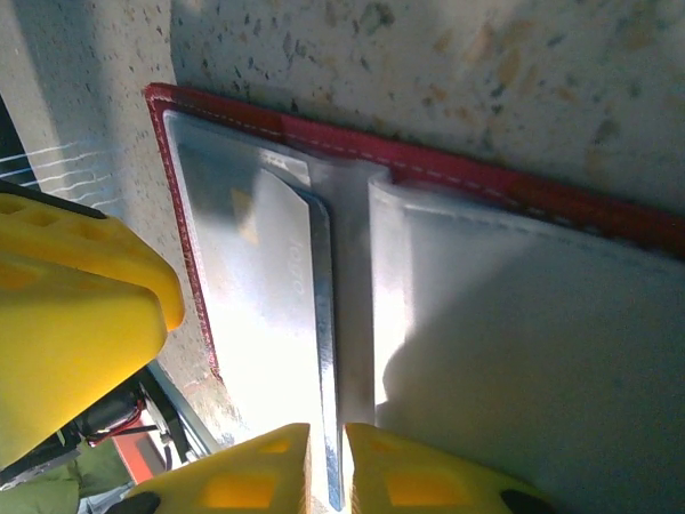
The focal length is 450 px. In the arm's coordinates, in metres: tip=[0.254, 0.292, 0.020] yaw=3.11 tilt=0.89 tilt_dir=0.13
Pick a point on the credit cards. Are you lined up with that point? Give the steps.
Credit cards: pixel (275, 287)
Spot straight below the gripper: (345, 432)
Gap right in the image ≈ -0.021 m
Gap up in the image ≈ 0.027 m
Image right, in the arm's axes = (cos(yaw), sin(yaw)) = (cos(3.11), sin(3.11)) = (-1.000, 0.032)
Image up, in the arm's axes = (-sin(yaw), cos(yaw)) = (-0.032, -1.000)
Move = gap right · image right + gap up · image up = -0.021 · (-1.000, 0.032) + 0.027 · (-0.032, -1.000) = (0.020, -0.028) m
Goal = tip + move = (0.254, 0.292) + (0.020, -0.028) = (0.274, 0.264) m
Length of the move = √(0.020² + (-0.028)²) = 0.034 m
Lined up (within 0.02 m)? 0.034 ≥ 0.02, so no
